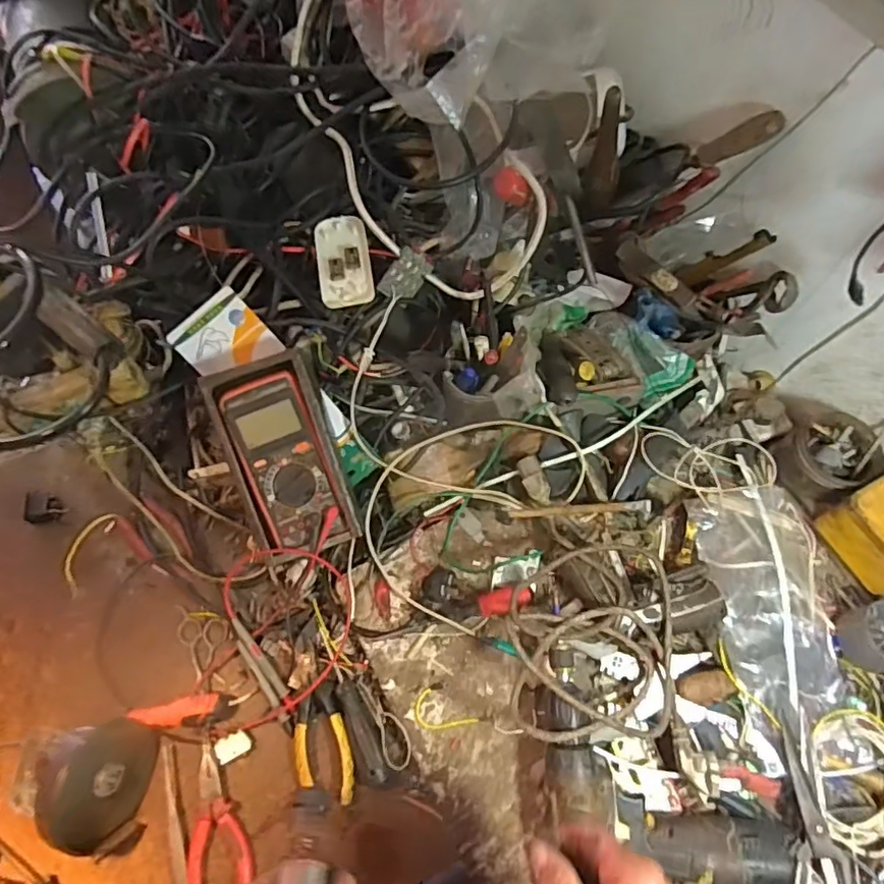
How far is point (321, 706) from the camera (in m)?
0.58
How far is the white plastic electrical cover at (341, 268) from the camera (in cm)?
67.0
